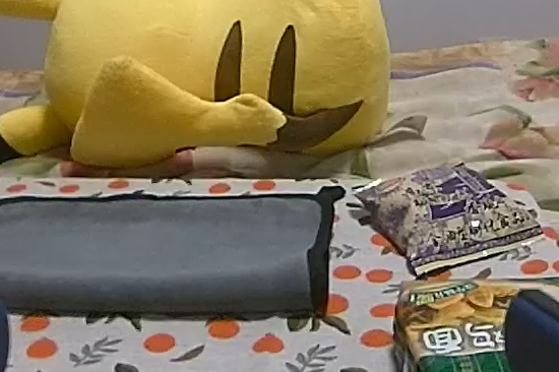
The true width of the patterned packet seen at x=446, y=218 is 11 cm.
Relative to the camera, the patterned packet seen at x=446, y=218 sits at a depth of 55 cm.
